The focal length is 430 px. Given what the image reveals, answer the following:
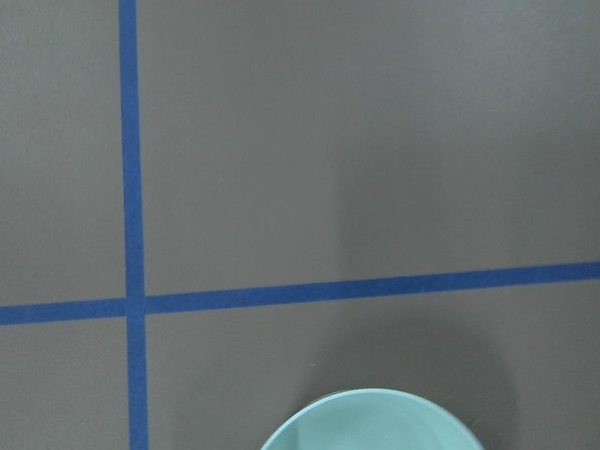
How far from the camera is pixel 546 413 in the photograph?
270 millimetres

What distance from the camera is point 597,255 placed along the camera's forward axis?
0.279 m

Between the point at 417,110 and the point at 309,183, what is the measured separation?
0.281 ft

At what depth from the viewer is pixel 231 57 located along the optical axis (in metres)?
0.283

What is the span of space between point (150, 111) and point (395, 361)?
220mm

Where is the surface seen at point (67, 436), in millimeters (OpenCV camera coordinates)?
(-139, 125, 258)

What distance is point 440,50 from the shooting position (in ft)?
0.946

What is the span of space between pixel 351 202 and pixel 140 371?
16.5 cm

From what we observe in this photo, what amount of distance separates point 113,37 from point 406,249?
0.233 meters

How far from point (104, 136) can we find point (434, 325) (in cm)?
23.9

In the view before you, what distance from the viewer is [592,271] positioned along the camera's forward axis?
0.278m

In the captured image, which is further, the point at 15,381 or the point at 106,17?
the point at 106,17

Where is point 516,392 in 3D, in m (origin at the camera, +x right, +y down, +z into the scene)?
(0.135, 0.103, 0.270)

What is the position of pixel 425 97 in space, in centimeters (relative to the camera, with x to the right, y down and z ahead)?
(8.2, -8.4, 28.5)

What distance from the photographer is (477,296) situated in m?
0.274

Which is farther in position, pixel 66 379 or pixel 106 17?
pixel 106 17

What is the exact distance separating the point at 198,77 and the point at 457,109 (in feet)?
0.558

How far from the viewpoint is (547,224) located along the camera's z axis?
280mm

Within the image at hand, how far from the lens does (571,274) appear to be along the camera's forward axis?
27.7 centimetres

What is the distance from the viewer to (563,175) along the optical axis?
28.4 cm
